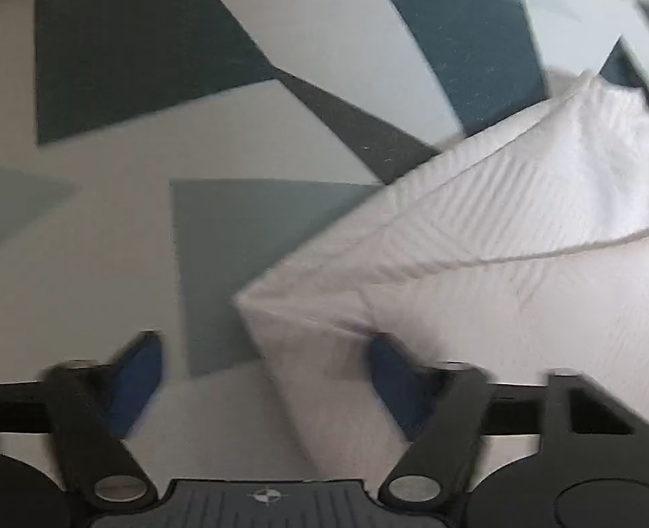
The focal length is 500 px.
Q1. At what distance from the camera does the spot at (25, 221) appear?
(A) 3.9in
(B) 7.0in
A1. (B) 7.0in

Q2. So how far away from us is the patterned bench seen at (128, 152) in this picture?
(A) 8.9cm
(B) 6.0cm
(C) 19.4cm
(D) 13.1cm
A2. (C) 19.4cm

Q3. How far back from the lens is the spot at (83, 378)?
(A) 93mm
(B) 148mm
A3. (A) 93mm

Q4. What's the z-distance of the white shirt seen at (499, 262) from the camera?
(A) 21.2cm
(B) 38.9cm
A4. (A) 21.2cm

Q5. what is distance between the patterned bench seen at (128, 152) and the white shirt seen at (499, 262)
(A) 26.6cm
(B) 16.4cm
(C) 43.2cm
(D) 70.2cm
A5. (B) 16.4cm

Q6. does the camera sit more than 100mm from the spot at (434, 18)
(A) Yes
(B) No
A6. (A) Yes

